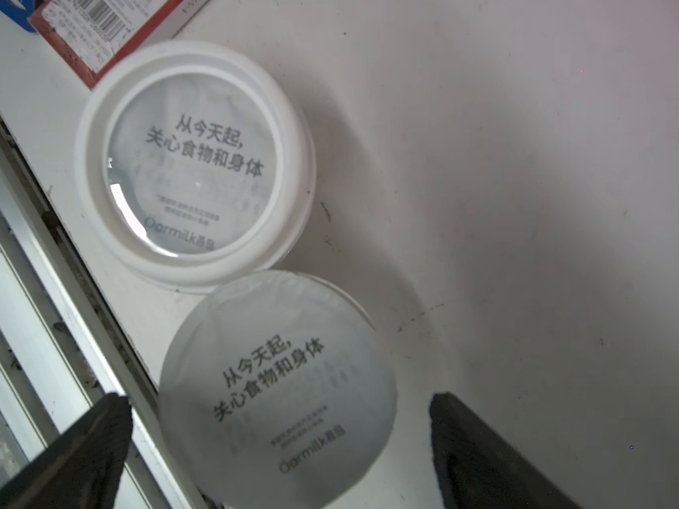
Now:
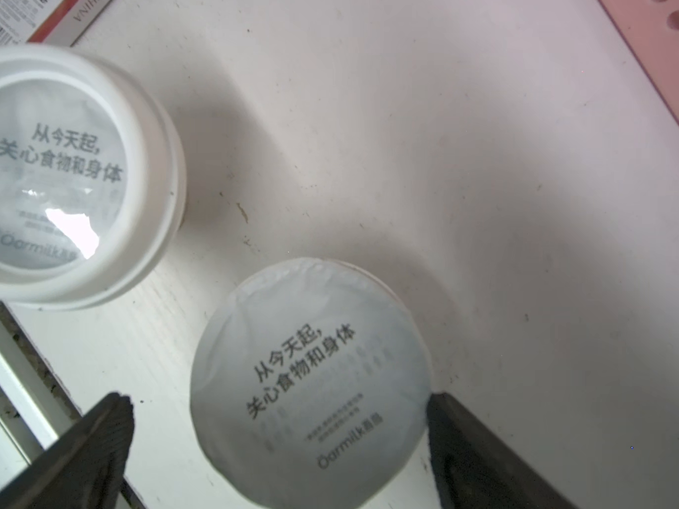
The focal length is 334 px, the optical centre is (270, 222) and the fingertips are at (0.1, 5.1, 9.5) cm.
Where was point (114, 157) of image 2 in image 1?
[257, 153]
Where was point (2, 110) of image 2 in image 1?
[154, 99]
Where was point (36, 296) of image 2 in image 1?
[182, 279]
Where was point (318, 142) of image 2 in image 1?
[405, 149]
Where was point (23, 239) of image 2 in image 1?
[162, 223]
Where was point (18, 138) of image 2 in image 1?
[164, 126]
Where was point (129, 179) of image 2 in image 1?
[278, 175]
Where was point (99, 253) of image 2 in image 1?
[251, 245]
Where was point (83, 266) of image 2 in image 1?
[233, 256]
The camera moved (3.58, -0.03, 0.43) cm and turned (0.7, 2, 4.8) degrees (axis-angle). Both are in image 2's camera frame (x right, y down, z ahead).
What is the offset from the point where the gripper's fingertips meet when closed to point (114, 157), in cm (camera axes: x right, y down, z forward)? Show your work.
Same point in image 1: (257, 153)
Lens distortion: small
Corrected for the turn = (257, 153) rotated by (-0.7, -2, -4.8) degrees = (240, 159)
Disparity in x = 240 − 114 = 126 px
Pixels from centre = 240 − 270 = -30 px
Depth = (focal length × move right − pixels from centre × move ahead) / disparity = (334 × 3.58 − (-30) × 0.43) / 126 = (1195.72 − (-12.9)) / 126 = 1208.62 / 126 = 9.6 cm
Right of the camera ≈ -4.5 cm
Down from the camera ≈ -1.7 cm
Offset = (right, down, depth) − fingertips = (-4.5, -1.7, 9.6) − (0.1, 5.1, 9.5) = (-4.6, -6.8, 0.1) cm
Would the fingertips close on that exact spot? no
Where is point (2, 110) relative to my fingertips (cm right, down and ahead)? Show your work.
Same point in image 1: (154, 99)
Lens distortion: small
Corrected for the turn = (154, 99) rotated by (-0.7, -2, -4.8) degrees = (131, 113)
Disparity in x = 131 − 2 = 129 px
Pixels from centre = 131 − 270 = -139 px
Depth = (focal length × move right − pixels from centre × move ahead) / disparity = (334 × 3.58 − (-139) × 0.43) / 129 = (1195.72 − (-59.77)) / 129 = 1255.49 / 129 = 9.7 cm
Right of the camera ≈ -7.8 cm
Down from the camera ≈ -3.1 cm
Offset = (right, down, depth) − fingertips = (-7.8, -3.1, 9.7) − (0.1, 5.1, 9.5) = (-7.9, -8.2, 0.2) cm
Would the fingertips close on that exact spot? no
